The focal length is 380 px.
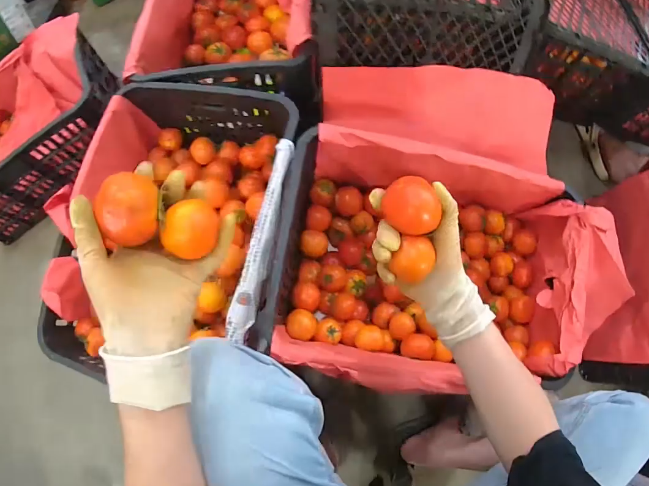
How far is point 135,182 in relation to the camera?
24.6 cm

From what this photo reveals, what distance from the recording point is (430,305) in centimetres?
39.2

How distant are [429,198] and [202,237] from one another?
21.3 cm

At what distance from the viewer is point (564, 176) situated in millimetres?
826

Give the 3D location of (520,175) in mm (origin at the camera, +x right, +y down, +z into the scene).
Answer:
(325, -117, 560)

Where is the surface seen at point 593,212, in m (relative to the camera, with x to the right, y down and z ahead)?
(0.455, -0.061, 0.521)

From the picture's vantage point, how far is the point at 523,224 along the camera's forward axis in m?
0.694

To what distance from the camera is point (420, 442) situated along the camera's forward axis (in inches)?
24.93

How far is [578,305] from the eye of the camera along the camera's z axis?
50.1 centimetres

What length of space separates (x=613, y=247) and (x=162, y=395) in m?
0.710

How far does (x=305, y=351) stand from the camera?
1.569 feet

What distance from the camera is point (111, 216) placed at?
9.20 inches

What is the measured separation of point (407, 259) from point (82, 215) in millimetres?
301

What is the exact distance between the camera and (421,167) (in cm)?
61.3

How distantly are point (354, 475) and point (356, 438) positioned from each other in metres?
0.091

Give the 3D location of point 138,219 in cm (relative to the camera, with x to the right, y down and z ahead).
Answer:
(-12.9, -1.8, 24.0)

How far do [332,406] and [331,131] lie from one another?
510 millimetres

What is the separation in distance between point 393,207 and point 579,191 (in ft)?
2.363
